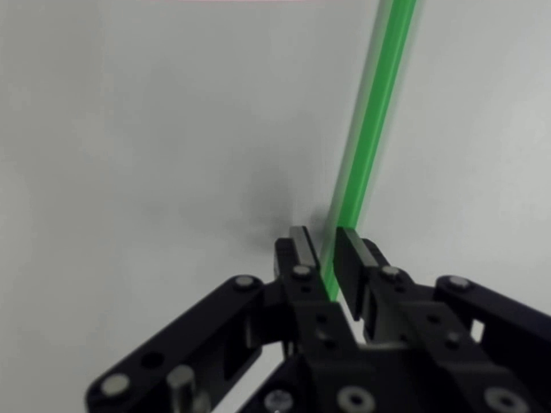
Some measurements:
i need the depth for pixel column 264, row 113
161 mm
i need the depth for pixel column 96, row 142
161 mm
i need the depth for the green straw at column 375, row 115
162 mm
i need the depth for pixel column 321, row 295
114 mm
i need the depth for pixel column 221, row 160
166 mm
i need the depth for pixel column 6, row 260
175 mm
